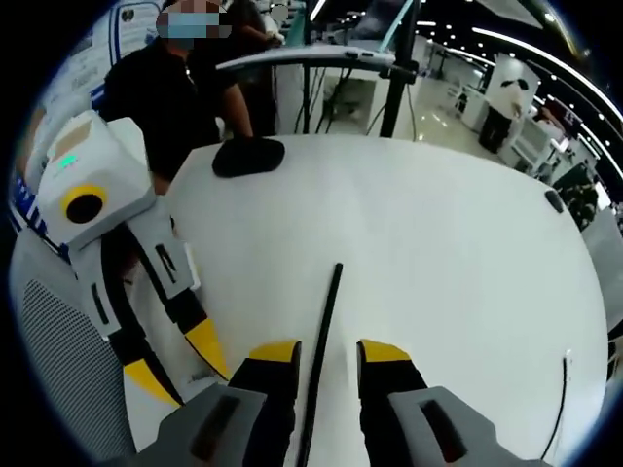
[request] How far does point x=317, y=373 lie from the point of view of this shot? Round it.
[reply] 0.13 metres
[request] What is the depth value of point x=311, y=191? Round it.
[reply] 0.23 metres
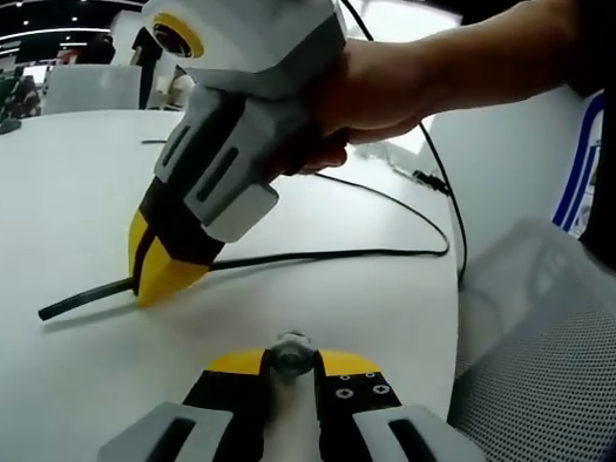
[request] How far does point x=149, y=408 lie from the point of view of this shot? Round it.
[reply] 0.07 metres
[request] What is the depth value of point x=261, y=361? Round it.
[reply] 0.09 metres
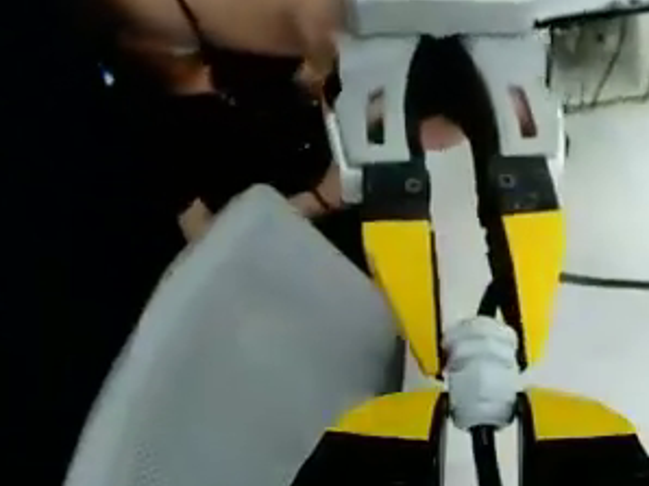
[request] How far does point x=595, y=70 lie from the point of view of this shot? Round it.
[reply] 1.80 metres
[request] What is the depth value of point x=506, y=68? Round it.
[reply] 0.16 metres
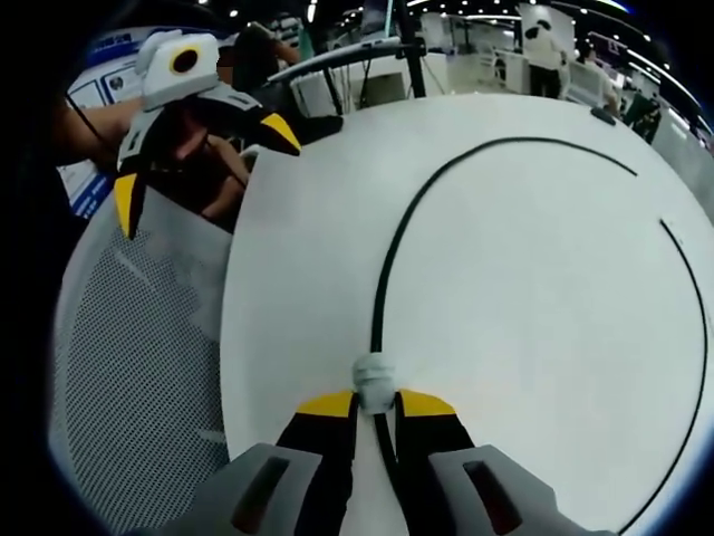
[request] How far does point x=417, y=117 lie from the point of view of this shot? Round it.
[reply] 0.32 metres
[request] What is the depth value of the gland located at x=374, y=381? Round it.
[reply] 0.11 metres
